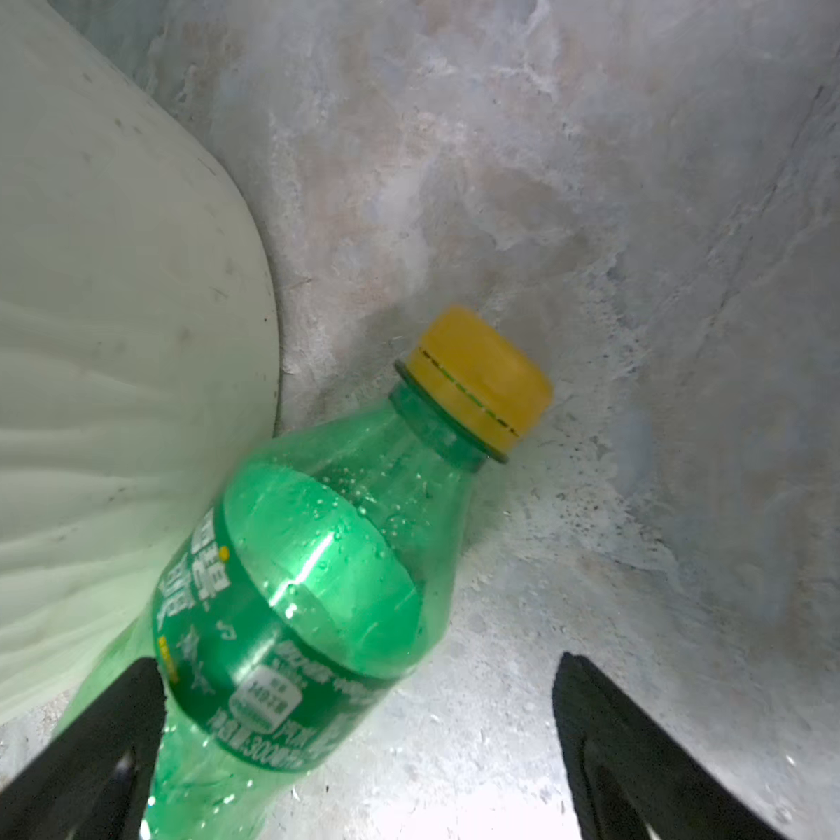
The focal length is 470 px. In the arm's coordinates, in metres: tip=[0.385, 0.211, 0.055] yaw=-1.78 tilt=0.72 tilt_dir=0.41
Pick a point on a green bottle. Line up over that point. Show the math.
Green bottle: pixel (305, 582)
Spot straight below the gripper: (350, 683)
Offset right in the picture ~ -0.006 m
Offset up in the picture ~ 0.019 m
Picture right, in the arm's axes = (cos(yaw), sin(yaw)) = (cos(-1.78), sin(-1.78)) = (-0.208, -0.978)
Picture up, in the arm's axes = (-sin(yaw), cos(yaw)) = (0.978, -0.208)
Move = offset right * picture right + offset up * picture up = -0.006 * (-0.208, -0.978) + 0.019 * (0.978, -0.208) = (0.020, 0.002) m
Goal = tip + move = (0.385, 0.211) + (0.020, 0.002) = (0.405, 0.213) m
Distance to move = sqrt(0.020**2 + 0.002**2) = 0.02010 m
Lined up before moving (within 0.02 m)? 0.02010 >= 0.02, so no
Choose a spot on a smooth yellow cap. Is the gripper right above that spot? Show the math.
Smooth yellow cap: pixel (477, 386)
Spot straight below the gripper: (350, 683)
Offset right in the picture ~ 0.025 m
Offset up in the picture ~ 0.055 m
Picture right, in the arm's axes = (cos(yaw), sin(yaw)) = (cos(-1.78), sin(-1.78)) = (-0.208, -0.978)
Picture up, in the arm's axes = (-sin(yaw), cos(yaw)) = (0.978, -0.208)
Move = offset right * picture right + offset up * picture up = 0.025 * (-0.208, -0.978) + 0.055 * (0.978, -0.208) = (0.049, -0.036) m
Goal = tip + move = (0.385, 0.211) + (0.049, -0.036) = (0.434, 0.175) m
Distance to move = sqrt(0.049**2 + (-0.036)**2) = 0.061 m
Lined up (within 0.02 m)? 0.061 >= 0.02, so no
